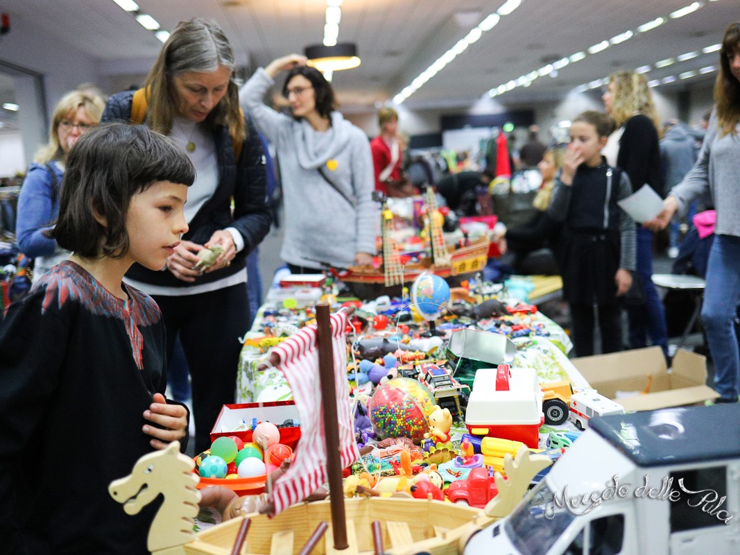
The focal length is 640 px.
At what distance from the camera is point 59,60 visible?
963cm

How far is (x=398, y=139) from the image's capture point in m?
7.08

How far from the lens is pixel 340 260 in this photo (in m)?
3.20

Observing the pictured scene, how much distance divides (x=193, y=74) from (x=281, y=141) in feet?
4.82

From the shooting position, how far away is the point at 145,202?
115 centimetres

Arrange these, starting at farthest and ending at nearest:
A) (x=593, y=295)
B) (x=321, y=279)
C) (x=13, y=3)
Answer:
(x=13, y=3)
(x=593, y=295)
(x=321, y=279)

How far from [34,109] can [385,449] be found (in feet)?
30.7

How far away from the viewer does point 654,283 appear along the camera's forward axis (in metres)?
4.22

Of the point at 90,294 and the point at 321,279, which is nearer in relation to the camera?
the point at 90,294

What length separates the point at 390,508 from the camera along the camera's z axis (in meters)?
1.08

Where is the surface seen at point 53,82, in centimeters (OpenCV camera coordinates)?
(-465, -286, 945)

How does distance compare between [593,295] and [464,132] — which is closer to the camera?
[593,295]

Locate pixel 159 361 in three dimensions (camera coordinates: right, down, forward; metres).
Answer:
(-0.42, 0.17, 1.29)

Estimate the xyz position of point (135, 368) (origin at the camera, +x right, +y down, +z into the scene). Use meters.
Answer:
(-0.42, 0.16, 1.14)

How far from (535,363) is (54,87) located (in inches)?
377

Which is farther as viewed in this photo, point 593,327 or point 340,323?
point 593,327

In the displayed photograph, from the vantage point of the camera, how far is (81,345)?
107 centimetres

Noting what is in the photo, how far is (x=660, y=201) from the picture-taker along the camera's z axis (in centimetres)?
299

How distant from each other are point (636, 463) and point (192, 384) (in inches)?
63.7

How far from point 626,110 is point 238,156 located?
2.75 meters

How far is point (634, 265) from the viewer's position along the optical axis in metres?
3.40

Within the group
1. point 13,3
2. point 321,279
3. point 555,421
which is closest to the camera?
point 555,421

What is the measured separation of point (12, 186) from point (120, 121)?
7338 mm
